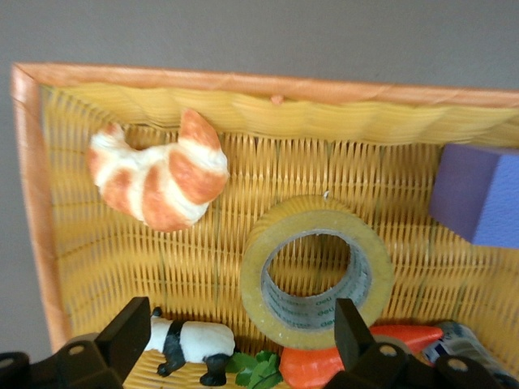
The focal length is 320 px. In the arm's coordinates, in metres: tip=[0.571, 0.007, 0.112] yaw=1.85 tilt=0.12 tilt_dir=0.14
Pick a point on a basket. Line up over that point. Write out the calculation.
Basket: at (361, 143)
Where the gripper would land: (249, 265)
Gap right in the image ≈ 0.089 m
Gap up in the image ≈ 0.084 m
Image right, in the arm's axes = (cos(yaw), sin(yaw)) = (cos(1.85), sin(1.85)) = (-0.276, 0.961)
Image up, in the arm's axes = (-sin(yaw), cos(yaw)) = (-0.961, -0.276)
Move = gap right · image right + gap up · image up = 0.089 · (-0.276, 0.961) + 0.084 · (-0.961, -0.276) = (-0.105, 0.062) m
Target = tip + move = (0.571, 0.007) + (-0.105, 0.062) = (0.466, 0.069) m
Distance to move = √((-0.105)² + 0.062²) = 0.122 m
Lined up already (within 0.02 m)? 0.122 ≥ 0.02, so no
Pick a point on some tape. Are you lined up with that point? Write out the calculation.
Tape: at (296, 322)
Where the gripper would land: (249, 265)
Gap right in the image ≈ 0.035 m
Gap up in the image ≈ -0.054 m
Image right, in the arm's axes = (cos(yaw), sin(yaw)) = (cos(1.85), sin(1.85)) = (-0.276, 0.961)
Image up, in the arm's axes = (-sin(yaw), cos(yaw)) = (-0.961, -0.276)
Move = gap right · image right + gap up · image up = 0.035 · (-0.276, 0.961) + (-0.054) · (-0.961, -0.276) = (0.042, 0.049) m
Target = tip + move = (0.571, 0.007) + (0.042, 0.049) = (0.613, 0.056) m
Distance to move = √(0.042² + 0.049²) = 0.065 m
Lined up (within 0.02 m)? 0.065 ≥ 0.02, so no
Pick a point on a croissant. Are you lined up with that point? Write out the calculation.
Croissant: at (165, 185)
Where the gripper would land: (249, 265)
Gap right in the image ≈ -0.056 m
Gap up in the image ≈ 0.060 m
Image right, in the arm's axes = (cos(yaw), sin(yaw)) = (cos(1.85), sin(1.85)) = (-0.276, 0.961)
Image up, in the arm's axes = (-sin(yaw), cos(yaw)) = (-0.961, -0.276)
Move = gap right · image right + gap up · image up = -0.056 · (-0.276, 0.961) + 0.060 · (-0.961, -0.276) = (-0.042, -0.070) m
Target = tip + move = (0.571, 0.007) + (-0.042, -0.070) = (0.529, -0.063) m
Distance to move = √((-0.042)² + (-0.070)²) = 0.082 m
Lined up (within 0.02 m)? 0.082 ≥ 0.02, so no
